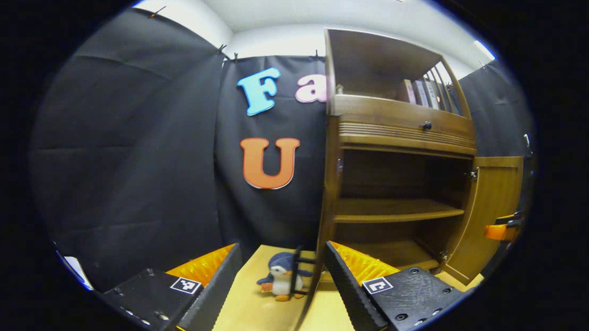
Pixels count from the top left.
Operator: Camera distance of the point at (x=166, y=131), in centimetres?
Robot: 54.9 centimetres
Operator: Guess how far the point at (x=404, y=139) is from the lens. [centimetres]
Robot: 37.8 centimetres
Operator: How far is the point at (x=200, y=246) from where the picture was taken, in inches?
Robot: 26.9 inches
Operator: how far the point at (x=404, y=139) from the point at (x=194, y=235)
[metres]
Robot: 0.955 metres
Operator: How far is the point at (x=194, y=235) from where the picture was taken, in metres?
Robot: 0.663 metres
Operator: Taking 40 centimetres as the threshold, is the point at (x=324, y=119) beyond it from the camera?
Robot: yes
